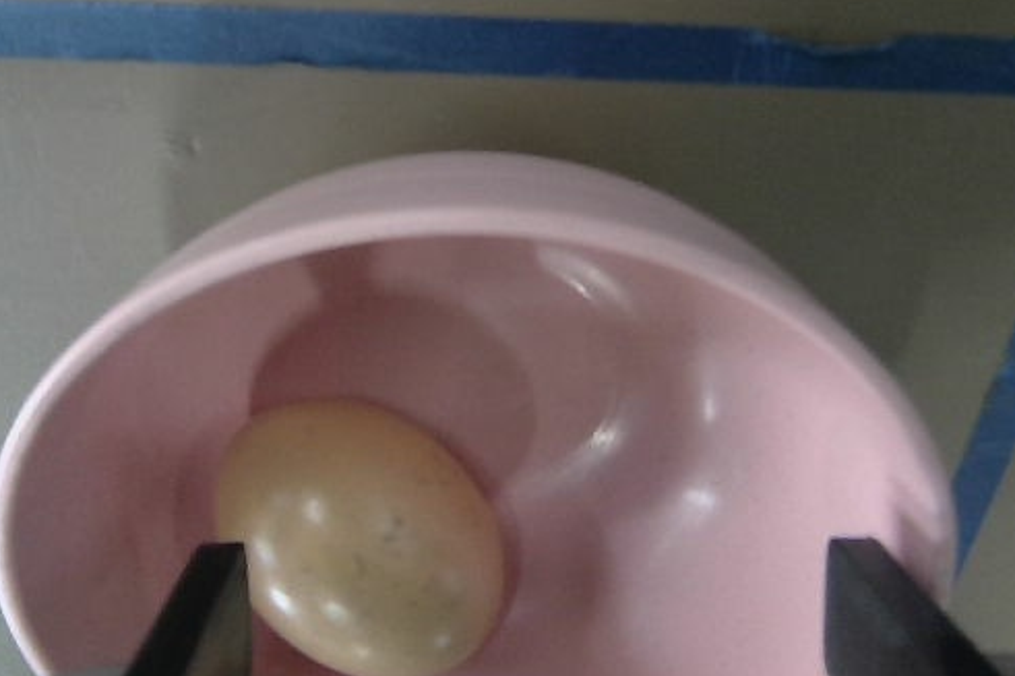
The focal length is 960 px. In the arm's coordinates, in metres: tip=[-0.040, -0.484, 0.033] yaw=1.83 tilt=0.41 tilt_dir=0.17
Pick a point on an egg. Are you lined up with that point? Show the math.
Egg: at (371, 536)
Going straight down, the gripper lands at: (525, 457)
Gap right in the picture ≈ -0.028 m
Gap up in the picture ≈ 0.001 m
Picture right, in the arm's axes = (cos(yaw), sin(yaw)) = (cos(1.83), sin(1.83)) = (-0.256, 0.967)
Picture up, in the arm's axes = (-sin(yaw), cos(yaw)) = (-0.967, -0.256)
Move = gap right × picture right + gap up × picture up = -0.028 × (-0.256, 0.967) + 0.001 × (-0.967, -0.256) = (0.006, -0.027) m
New position = tip + move = (-0.040, -0.484) + (0.006, -0.027) = (-0.034, -0.511) m
Length of the move = √(0.006² + (-0.027)²) = 0.028 m
Lined up (within 0.02 m)? 0.028 ≥ 0.02, so no
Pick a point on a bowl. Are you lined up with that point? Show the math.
Bowl: at (668, 424)
Going straight down, the gripper lands at: (525, 457)
Gap right in the picture ≈ 0.025 m
Gap up in the picture ≈ 0.012 m
Picture right, in the arm's axes = (cos(yaw), sin(yaw)) = (cos(1.83), sin(1.83)) = (-0.256, 0.967)
Picture up, in the arm's axes = (-sin(yaw), cos(yaw)) = (-0.967, -0.256)
Move = gap right × picture right + gap up × picture up = 0.025 × (-0.256, 0.967) + 0.012 × (-0.967, -0.256) = (-0.018, 0.021) m
New position = tip + move = (-0.040, -0.484) + (-0.018, 0.021) = (-0.058, -0.463) m
Length of the move = √((-0.018)² + 0.021²) = 0.028 m
Lined up (within 0.02 m)? 0.028 ≥ 0.02, so no
